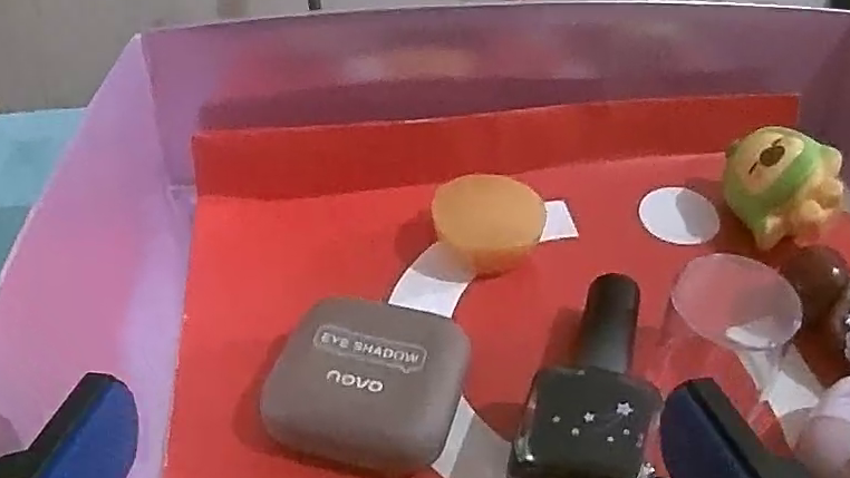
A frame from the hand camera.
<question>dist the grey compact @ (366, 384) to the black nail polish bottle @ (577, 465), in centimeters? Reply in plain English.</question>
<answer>In the real scene, the grey compact @ (366, 384) and the black nail polish bottle @ (577, 465) are separated by 5.5cm, point to point.</answer>
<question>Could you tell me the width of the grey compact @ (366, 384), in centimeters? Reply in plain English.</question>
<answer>Width-wise, the grey compact @ (366, 384) comes in at 4.7cm.</answer>
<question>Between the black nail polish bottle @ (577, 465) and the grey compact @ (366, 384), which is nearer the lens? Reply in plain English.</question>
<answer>Between the grey compact @ (366, 384) and the black nail polish bottle @ (577, 465), the one that comes first in depth is the black nail polish bottle.</answer>
